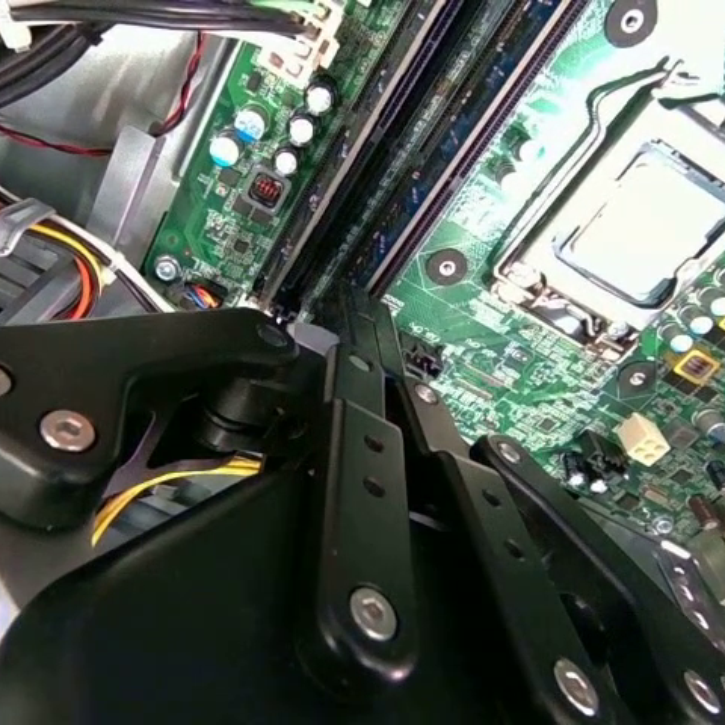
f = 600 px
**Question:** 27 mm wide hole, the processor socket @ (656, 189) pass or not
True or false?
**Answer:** false

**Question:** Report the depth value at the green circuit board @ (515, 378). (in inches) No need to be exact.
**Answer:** 8 in, roughly.

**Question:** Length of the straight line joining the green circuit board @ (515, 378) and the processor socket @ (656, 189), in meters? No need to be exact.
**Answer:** approx 0.07 m

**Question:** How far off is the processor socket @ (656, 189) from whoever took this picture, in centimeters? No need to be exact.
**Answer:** Approximately 16 cm.

